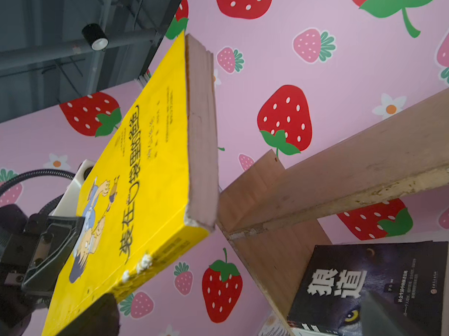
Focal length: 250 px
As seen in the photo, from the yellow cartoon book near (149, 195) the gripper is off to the right.
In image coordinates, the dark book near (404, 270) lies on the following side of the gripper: right.
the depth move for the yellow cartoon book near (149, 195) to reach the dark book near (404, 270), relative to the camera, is farther
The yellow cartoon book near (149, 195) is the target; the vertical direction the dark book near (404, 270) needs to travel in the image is up.
